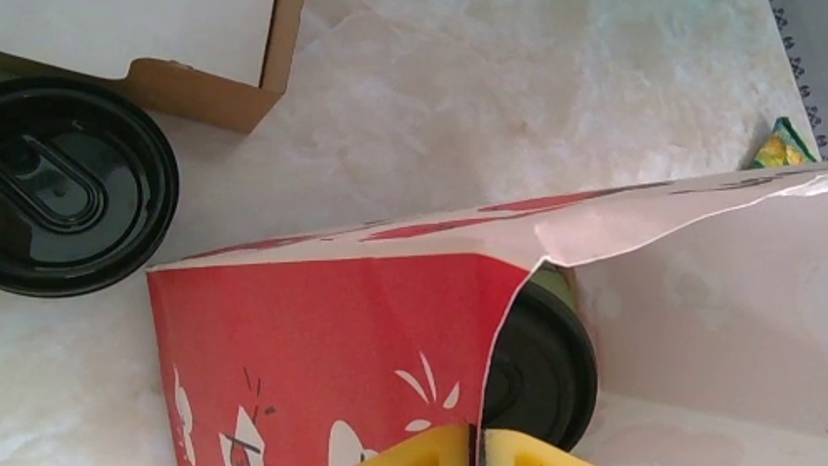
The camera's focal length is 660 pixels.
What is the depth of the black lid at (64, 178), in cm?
27.0
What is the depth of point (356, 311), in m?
0.12
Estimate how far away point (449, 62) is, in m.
0.43
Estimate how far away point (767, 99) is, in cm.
63.2
